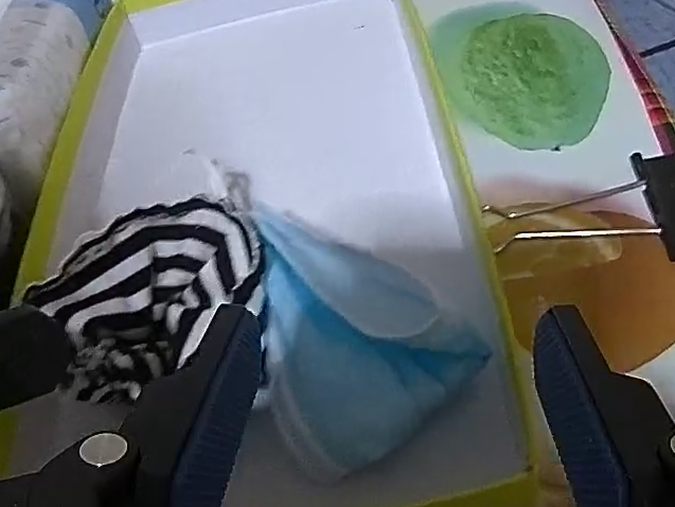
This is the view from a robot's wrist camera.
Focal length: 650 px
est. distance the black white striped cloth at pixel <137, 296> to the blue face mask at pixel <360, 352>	68mm.
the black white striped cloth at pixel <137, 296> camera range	177mm.
